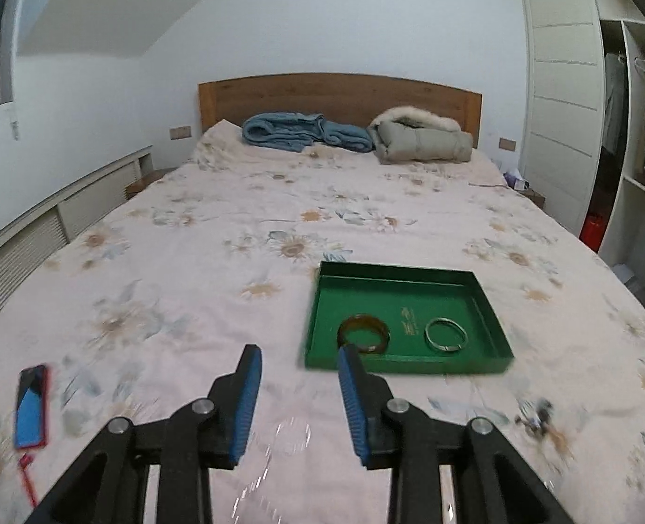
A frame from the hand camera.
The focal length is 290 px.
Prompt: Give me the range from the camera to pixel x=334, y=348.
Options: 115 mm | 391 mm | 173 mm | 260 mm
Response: 391 mm

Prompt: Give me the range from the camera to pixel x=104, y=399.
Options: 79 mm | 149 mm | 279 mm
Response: 279 mm

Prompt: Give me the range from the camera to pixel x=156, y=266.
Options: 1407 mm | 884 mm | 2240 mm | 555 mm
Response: 555 mm

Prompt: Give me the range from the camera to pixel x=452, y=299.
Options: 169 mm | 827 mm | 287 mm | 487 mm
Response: 487 mm

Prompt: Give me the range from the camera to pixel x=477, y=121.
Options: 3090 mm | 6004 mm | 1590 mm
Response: 1590 mm

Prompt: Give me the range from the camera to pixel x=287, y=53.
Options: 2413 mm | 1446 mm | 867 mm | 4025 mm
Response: 1446 mm

